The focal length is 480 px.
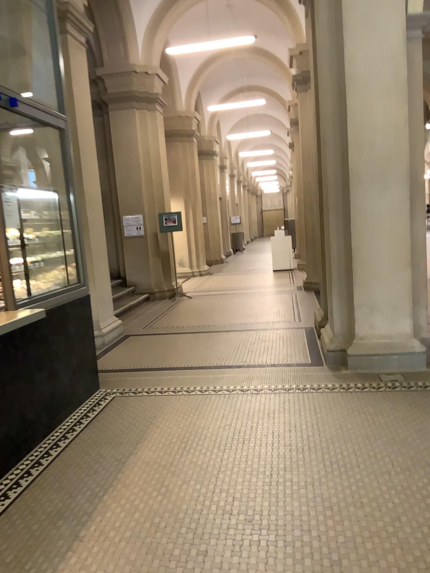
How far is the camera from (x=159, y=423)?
11.9 ft

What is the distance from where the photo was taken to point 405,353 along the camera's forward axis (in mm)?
4508

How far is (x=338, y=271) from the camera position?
459cm

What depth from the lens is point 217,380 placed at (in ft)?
14.9

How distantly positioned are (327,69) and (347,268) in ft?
6.23

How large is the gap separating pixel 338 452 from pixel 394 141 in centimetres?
283

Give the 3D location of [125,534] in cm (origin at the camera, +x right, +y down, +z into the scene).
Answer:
(-44, 122, 233)

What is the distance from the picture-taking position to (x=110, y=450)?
10.6 ft

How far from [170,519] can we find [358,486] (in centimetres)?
102

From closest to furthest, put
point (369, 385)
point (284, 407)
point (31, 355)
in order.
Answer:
point (31, 355) < point (284, 407) < point (369, 385)

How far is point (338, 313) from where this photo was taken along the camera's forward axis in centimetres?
465

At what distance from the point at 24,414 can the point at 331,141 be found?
3517 millimetres

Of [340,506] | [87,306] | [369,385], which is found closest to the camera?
[340,506]

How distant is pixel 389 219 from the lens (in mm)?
4406

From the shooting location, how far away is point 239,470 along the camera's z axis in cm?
284

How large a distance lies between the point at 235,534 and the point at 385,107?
12.2 feet

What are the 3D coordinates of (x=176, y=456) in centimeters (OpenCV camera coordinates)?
(-25, 111, 307)

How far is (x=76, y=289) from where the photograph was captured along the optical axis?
168 inches

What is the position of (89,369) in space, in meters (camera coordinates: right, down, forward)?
(-1.18, 0.79, 4.46)

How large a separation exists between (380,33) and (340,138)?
939mm

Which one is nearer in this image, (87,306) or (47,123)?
(47,123)

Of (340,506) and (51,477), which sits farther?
(51,477)

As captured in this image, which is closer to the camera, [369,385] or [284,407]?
[284,407]
